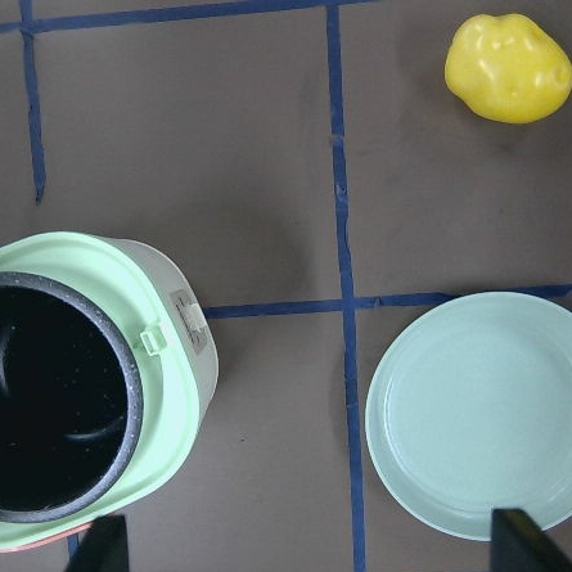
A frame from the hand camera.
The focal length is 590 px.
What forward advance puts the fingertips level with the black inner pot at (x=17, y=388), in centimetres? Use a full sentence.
Measured along the approach axis, the fingertips are short of the black inner pot at (x=17, y=388) by 27.0cm.

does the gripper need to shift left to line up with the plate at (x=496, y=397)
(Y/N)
N

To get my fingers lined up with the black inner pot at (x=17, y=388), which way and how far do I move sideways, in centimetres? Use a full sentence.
For the fingers to line up with the black inner pot at (x=17, y=388), the hand should shift 19.0cm to the left.

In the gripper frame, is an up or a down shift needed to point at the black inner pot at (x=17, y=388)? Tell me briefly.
It's down.

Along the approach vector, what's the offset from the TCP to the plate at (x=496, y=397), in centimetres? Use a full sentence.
For the fingertips to be even with the plate at (x=496, y=397), the arm must advance 31.6cm.

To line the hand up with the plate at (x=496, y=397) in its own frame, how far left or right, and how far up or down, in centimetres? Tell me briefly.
The gripper should go 17.7cm to the right and 4.3cm down.

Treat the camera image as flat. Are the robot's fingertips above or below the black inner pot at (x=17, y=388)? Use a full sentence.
In the camera image, the robot's fingertips are below the black inner pot at (x=17, y=388).

